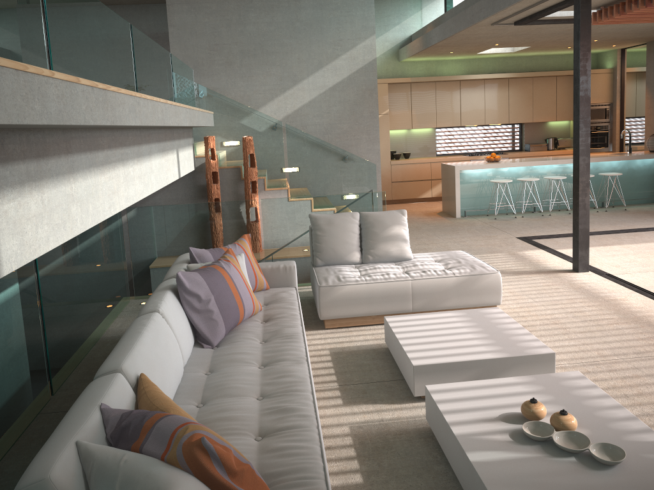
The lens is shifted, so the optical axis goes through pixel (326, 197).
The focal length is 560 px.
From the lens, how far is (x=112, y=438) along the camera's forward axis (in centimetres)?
194

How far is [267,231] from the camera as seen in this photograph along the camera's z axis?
19.6 ft

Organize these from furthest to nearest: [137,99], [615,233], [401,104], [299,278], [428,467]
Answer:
[401,104] → [615,233] → [299,278] → [137,99] → [428,467]

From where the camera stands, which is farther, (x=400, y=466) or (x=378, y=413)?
(x=378, y=413)

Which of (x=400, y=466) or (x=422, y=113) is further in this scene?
(x=422, y=113)

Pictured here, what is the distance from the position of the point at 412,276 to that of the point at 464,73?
8.38 meters

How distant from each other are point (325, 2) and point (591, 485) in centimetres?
815

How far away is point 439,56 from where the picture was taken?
11309 mm

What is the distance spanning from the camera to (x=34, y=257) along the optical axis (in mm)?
2482

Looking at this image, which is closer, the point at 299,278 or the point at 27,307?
the point at 27,307

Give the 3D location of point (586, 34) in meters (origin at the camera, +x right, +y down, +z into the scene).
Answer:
(2.64, -1.66, 5.75)

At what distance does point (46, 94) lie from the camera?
6.54 feet

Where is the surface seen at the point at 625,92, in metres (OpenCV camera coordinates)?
(6.22, -2.20, 11.77)

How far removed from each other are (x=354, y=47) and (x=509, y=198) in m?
3.64

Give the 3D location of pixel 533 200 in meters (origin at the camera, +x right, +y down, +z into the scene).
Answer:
(3.57, 0.05, 9.75)

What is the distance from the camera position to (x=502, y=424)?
2714 millimetres

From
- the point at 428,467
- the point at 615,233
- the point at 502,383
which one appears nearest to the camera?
the point at 428,467

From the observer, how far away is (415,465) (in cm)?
284

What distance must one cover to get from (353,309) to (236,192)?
367 cm

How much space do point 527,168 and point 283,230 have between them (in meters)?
5.68

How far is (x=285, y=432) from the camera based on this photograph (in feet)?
8.06

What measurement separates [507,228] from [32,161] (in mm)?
7397

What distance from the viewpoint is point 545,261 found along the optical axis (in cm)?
658
